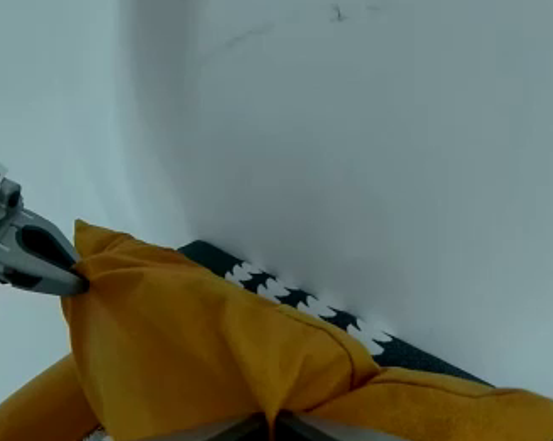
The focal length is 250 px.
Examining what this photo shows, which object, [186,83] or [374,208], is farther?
[186,83]

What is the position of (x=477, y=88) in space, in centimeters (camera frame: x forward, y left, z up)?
(14.4, -13.0, 9.6)

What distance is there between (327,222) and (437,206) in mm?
112

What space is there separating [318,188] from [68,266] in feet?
0.904

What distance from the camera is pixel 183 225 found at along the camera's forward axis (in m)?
0.490

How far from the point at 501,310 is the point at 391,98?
193mm

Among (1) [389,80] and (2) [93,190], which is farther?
(2) [93,190]

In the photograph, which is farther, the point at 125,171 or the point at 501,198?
the point at 125,171

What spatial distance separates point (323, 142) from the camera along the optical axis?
243 millimetres

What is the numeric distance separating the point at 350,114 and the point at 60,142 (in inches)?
39.62

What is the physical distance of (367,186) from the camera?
0.740 ft

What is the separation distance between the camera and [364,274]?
10.00 inches

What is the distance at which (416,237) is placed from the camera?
0.205m

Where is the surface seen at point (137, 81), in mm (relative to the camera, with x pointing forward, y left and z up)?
(412, 235, 252)

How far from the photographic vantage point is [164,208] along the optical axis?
0.519 m

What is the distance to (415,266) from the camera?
211 mm

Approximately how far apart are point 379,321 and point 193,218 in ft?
1.160

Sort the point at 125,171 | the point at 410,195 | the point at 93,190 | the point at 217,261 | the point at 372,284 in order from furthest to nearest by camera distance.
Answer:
1. the point at 93,190
2. the point at 125,171
3. the point at 217,261
4. the point at 372,284
5. the point at 410,195

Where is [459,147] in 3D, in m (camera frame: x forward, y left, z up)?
(0.164, -0.128, 0.058)

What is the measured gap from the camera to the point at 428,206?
19.2 centimetres

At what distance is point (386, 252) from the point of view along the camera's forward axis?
0.230 metres

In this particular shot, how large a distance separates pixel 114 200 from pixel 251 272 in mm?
584

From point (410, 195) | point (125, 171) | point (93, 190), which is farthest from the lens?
point (93, 190)
